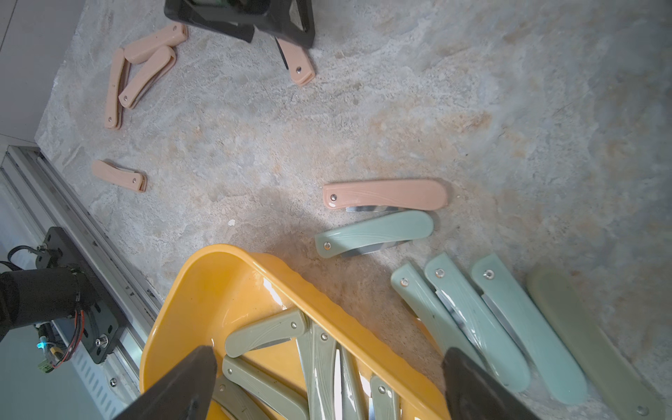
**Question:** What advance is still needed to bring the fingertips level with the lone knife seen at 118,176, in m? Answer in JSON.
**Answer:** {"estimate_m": 0.242}

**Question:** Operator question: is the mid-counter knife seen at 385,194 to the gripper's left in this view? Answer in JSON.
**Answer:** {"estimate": false}

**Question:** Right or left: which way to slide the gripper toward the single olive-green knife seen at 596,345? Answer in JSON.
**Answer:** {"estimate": "right"}

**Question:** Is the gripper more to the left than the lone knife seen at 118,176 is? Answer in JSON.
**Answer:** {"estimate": false}

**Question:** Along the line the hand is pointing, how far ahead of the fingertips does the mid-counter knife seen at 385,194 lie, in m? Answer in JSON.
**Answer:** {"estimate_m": 0.121}

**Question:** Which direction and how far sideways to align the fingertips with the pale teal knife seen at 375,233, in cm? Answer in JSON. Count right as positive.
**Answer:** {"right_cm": 3.9}

